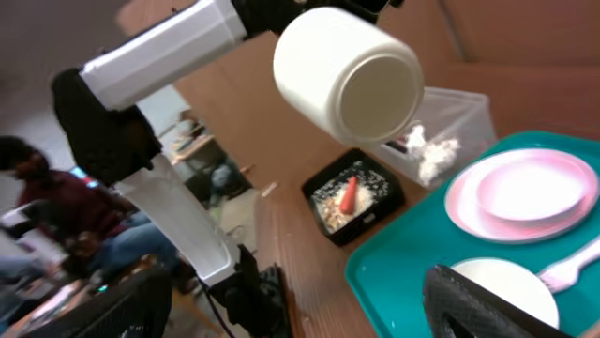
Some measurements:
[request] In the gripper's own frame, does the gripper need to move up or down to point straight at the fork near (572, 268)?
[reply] Down.
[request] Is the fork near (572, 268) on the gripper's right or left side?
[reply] Right.
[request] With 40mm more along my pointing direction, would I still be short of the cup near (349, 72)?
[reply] Yep.
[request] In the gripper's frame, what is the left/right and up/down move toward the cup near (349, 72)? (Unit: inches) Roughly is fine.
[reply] Right: 1in, up: 2in.
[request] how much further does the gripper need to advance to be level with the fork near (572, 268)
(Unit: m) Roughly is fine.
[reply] Around 0.19m.
